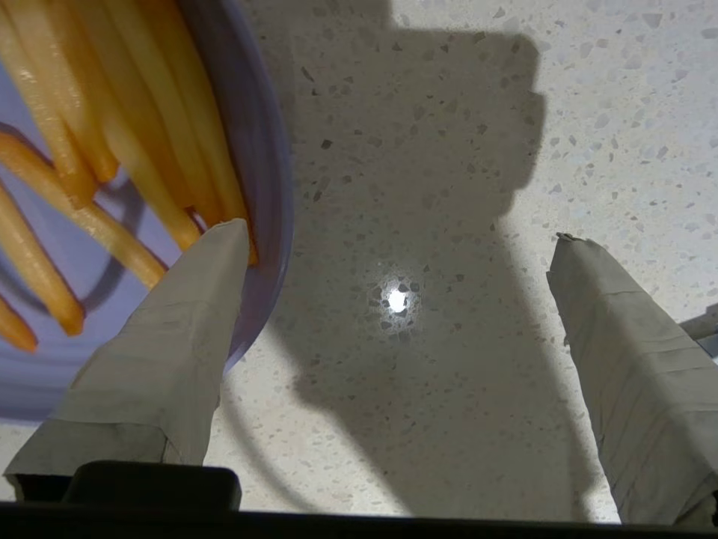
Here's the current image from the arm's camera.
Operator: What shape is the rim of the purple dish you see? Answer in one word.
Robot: Curved
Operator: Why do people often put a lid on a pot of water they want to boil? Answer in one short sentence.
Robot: A lid keeps the heat in, so the water boils faster.
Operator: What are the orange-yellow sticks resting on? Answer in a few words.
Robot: On a purple plate
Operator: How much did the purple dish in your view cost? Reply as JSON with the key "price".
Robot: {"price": "can't tell from the photo"}
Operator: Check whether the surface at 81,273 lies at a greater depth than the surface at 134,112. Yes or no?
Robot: Yes
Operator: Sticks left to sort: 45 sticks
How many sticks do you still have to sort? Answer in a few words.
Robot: 45 sticks
